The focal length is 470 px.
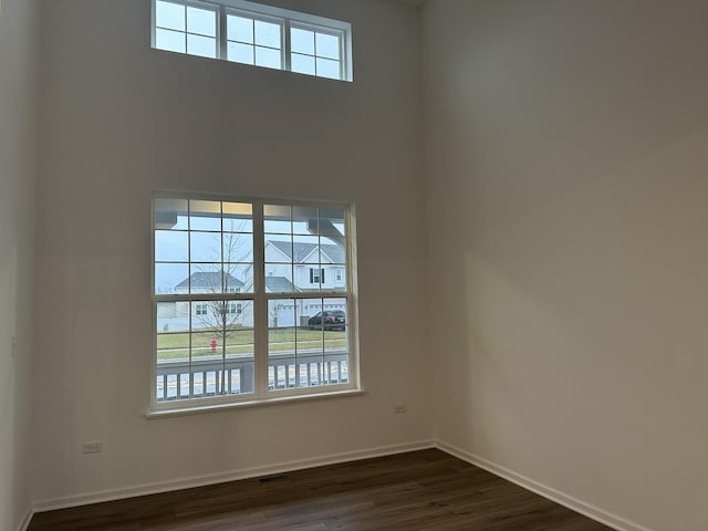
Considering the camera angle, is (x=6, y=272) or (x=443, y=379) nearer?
(x=6, y=272)

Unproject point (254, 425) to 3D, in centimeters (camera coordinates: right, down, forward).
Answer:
(-81, 131, 382)

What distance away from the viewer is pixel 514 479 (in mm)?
3543

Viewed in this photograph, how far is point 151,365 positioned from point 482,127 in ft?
10.8

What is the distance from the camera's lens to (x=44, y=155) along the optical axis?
133 inches

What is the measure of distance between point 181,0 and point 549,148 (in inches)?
127

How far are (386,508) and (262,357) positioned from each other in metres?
1.55

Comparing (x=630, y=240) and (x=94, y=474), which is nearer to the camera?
(x=630, y=240)

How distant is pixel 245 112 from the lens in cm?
397

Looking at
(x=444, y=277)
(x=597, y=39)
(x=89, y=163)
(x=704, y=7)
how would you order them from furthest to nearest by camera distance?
(x=444, y=277) > (x=89, y=163) > (x=597, y=39) > (x=704, y=7)

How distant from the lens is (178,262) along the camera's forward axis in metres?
3.79

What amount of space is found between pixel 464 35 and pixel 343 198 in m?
1.79

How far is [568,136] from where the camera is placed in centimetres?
315

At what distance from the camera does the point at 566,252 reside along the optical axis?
124 inches

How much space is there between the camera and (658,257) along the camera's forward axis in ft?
8.50

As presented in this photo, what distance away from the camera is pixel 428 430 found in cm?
448

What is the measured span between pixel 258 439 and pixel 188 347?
0.94 meters

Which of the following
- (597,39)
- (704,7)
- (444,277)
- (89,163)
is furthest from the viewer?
(444,277)

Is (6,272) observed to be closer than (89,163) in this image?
Yes

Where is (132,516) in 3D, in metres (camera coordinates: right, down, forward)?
(-1.47, 1.66, 3.10)

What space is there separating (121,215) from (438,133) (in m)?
2.87

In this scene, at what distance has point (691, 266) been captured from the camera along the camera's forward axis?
2434 mm

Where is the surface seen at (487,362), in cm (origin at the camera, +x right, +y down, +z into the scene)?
(110, 80, 386)
